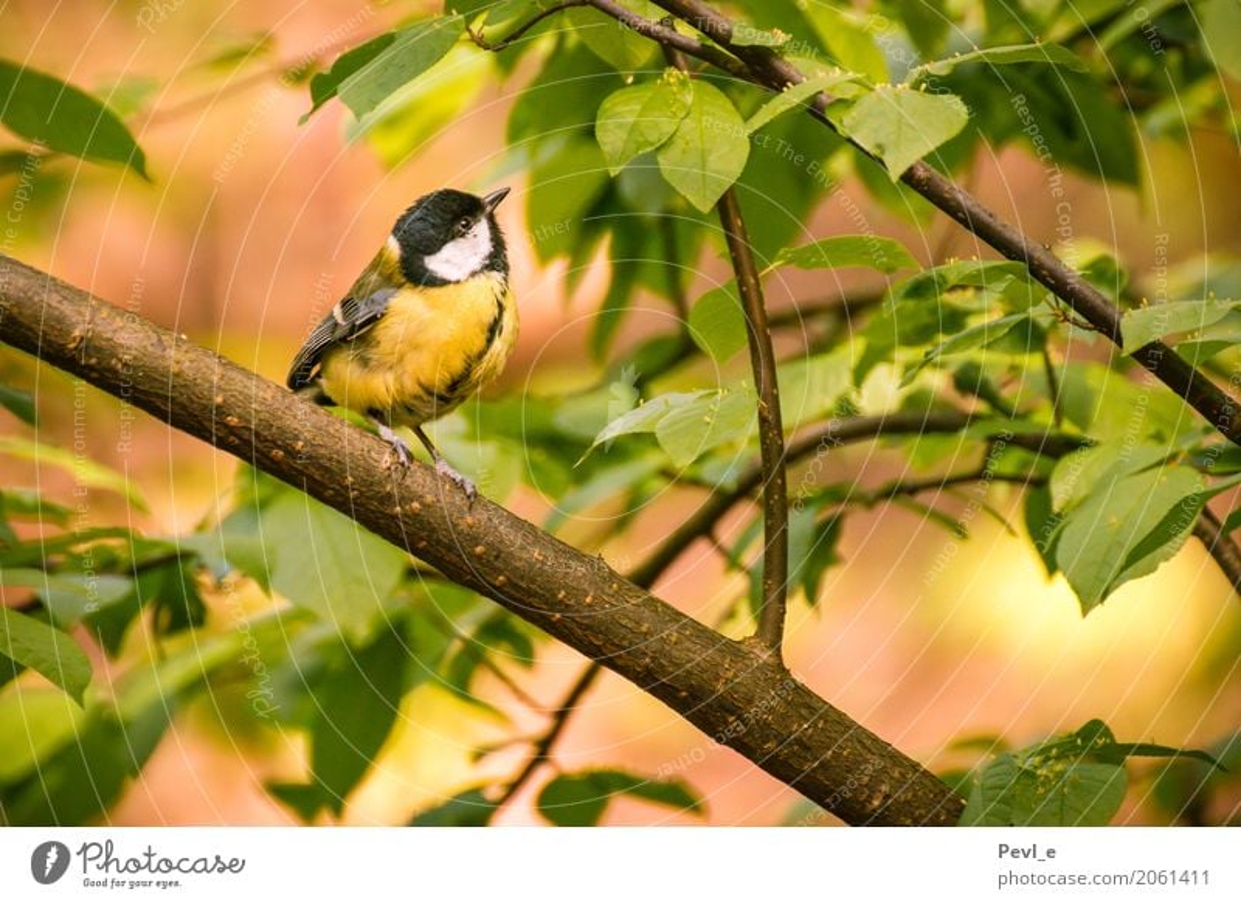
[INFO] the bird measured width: 5 centimetres
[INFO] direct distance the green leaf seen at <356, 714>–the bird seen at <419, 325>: 12 centimetres
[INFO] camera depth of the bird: 61 centimetres
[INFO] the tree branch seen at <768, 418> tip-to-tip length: 18 centimetres
